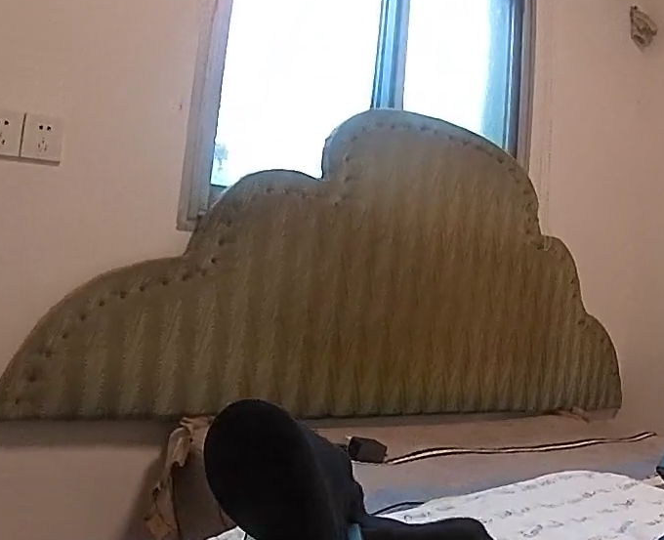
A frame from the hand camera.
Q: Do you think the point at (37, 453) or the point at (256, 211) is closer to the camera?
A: It looks like the point at (37, 453) is nearer.
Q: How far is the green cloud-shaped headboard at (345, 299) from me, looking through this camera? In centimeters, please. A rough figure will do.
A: Looks like 163 cm.
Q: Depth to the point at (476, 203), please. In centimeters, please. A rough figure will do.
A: The point at (476, 203) sits about 191 cm away.
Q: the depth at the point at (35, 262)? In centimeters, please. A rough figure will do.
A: Its depth is about 129 cm.
